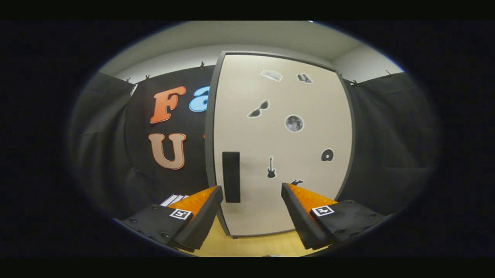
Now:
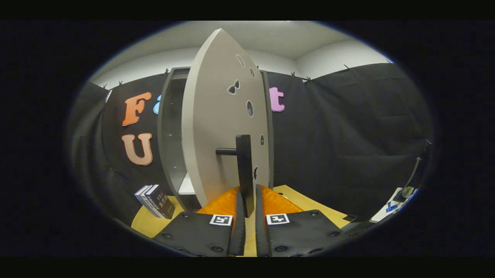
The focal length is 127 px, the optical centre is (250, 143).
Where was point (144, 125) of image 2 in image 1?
[177, 123]
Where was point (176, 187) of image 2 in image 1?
hidden
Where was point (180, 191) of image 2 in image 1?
hidden
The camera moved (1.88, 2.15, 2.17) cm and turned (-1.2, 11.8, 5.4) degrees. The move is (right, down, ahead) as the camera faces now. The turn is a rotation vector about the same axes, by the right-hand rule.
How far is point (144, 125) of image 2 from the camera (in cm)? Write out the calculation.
In image 1: (177, 123)
Lens distortion: too large to triangulate
Depth ~ 69.9 cm
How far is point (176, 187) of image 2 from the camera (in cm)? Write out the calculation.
In image 1: hidden, so can't triangulate
Depth ~ 42.8 cm
